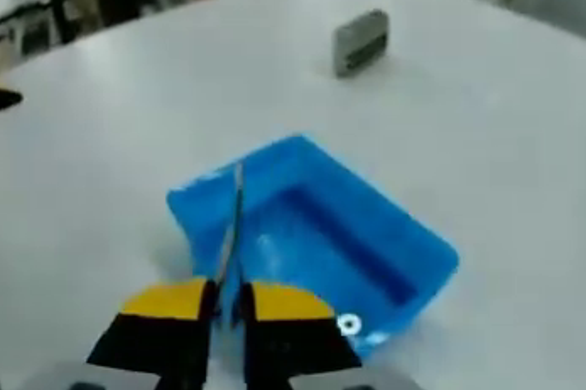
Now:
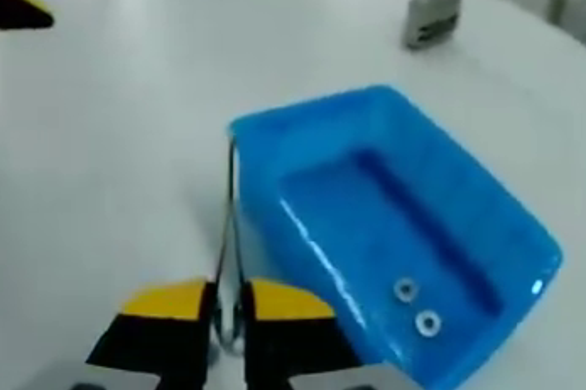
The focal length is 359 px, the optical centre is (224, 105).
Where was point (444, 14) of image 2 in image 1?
[370, 37]
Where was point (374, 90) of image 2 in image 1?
[290, 140]
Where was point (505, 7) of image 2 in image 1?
[448, 1]
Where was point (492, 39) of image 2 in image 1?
[430, 43]
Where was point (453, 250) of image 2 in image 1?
[373, 261]
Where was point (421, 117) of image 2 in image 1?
[328, 158]
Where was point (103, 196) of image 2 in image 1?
[90, 258]
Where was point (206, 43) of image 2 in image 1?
[159, 108]
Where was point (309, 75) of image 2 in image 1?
[248, 124]
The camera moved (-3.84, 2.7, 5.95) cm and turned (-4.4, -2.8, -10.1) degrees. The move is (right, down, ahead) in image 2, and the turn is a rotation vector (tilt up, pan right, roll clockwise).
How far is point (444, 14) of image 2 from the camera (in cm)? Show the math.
In image 1: (370, 37)
Lens distortion: too large to triangulate
Estimated depth: about 40.1 cm
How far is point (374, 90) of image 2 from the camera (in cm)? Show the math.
In image 1: (290, 140)
Lens distortion: too large to triangulate
Estimated depth: about 22.7 cm
